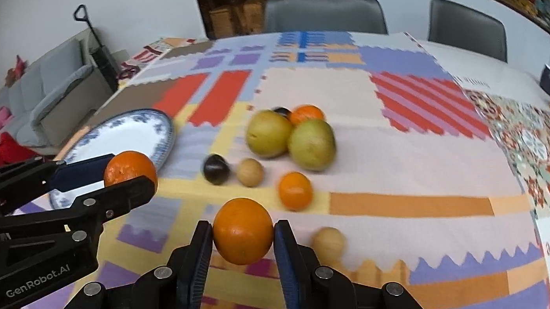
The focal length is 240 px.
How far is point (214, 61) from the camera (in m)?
0.514
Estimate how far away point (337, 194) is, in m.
0.211
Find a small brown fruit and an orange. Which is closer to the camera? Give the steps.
Small brown fruit: pixel (248, 170), depth ≈ 22.6 cm
Orange: pixel (242, 224), depth ≈ 11.2 cm
Comparison: 11.2 < 22.6
Answer: orange
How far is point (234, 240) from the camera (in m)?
0.110
